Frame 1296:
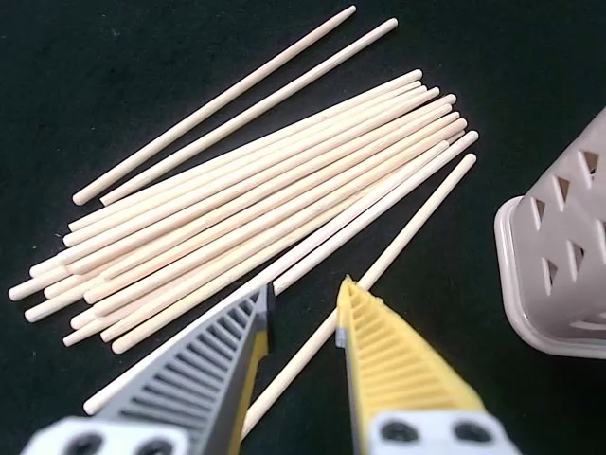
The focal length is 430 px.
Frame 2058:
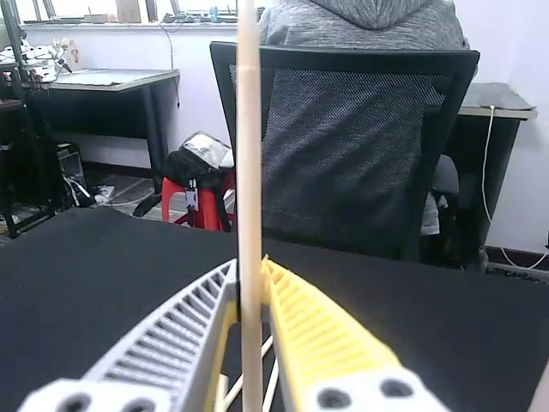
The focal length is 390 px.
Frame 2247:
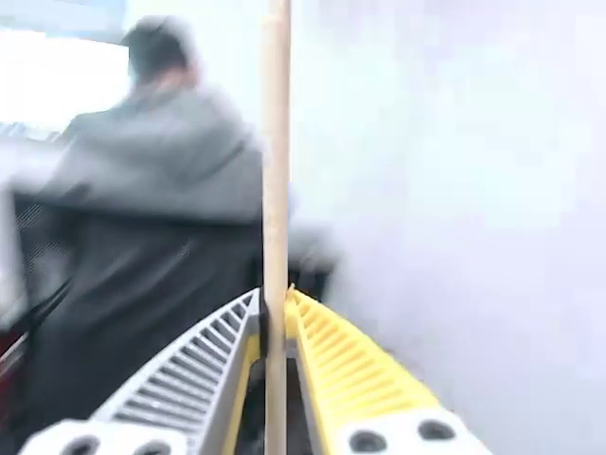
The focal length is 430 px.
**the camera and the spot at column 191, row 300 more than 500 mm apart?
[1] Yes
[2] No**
[1] Yes

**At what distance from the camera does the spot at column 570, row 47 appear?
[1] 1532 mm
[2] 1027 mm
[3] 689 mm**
[2] 1027 mm

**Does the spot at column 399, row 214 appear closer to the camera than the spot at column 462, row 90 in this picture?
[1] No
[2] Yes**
[1] No

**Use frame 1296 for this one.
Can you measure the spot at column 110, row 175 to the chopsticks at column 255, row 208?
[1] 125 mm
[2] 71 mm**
[2] 71 mm

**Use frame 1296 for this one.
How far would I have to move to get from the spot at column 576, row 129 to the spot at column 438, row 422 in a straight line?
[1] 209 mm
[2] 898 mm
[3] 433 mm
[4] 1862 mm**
[1] 209 mm

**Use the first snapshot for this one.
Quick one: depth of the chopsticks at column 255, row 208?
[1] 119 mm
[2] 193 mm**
[2] 193 mm

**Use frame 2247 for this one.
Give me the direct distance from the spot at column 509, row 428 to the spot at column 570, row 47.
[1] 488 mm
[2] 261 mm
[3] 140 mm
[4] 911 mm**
[4] 911 mm

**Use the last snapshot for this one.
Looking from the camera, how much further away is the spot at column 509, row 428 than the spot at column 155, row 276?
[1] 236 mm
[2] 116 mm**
[1] 236 mm

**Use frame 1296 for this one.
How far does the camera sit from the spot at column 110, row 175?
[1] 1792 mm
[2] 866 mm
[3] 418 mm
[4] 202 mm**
[4] 202 mm

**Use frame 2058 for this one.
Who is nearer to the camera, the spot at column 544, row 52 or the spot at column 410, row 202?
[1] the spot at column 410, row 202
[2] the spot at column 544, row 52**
[1] the spot at column 410, row 202

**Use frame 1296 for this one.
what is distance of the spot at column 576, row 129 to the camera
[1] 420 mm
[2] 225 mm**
[2] 225 mm

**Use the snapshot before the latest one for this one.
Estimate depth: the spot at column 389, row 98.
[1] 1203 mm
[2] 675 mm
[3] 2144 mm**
[2] 675 mm

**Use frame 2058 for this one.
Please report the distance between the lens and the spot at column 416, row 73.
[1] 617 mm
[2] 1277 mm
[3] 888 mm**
[1] 617 mm

